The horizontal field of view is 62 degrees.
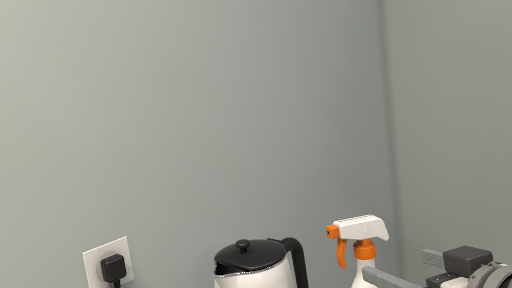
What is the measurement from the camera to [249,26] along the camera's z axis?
985mm

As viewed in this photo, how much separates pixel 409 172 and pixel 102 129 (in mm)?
1121

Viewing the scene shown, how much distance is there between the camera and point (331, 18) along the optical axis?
1.236 metres

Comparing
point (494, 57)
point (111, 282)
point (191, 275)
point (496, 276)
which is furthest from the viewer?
point (494, 57)

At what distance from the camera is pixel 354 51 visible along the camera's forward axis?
1.332 m

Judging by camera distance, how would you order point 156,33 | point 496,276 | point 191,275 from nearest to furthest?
point 496,276 → point 156,33 → point 191,275

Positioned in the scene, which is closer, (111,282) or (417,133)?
(111,282)

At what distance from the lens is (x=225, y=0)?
930 mm

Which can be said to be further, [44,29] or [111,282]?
[111,282]

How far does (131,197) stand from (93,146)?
0.116 m

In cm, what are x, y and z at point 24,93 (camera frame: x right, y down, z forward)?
(-34.5, -7.5, 63.3)

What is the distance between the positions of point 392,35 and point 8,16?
1.182 meters

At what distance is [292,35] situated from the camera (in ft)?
3.618

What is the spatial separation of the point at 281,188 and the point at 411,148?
630 millimetres

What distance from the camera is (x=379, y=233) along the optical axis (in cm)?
64.5

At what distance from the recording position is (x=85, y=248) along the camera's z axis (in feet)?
2.304

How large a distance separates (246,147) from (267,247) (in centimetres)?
32.9

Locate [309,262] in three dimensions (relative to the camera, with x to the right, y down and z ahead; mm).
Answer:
(146, 324, 1162)

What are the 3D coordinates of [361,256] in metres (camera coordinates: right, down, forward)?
(0.159, 0.169, 0.640)

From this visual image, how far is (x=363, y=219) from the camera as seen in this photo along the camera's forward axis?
2.097 feet

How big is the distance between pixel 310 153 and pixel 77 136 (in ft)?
2.118

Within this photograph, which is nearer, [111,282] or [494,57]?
[111,282]

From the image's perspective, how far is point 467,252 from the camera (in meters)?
0.424
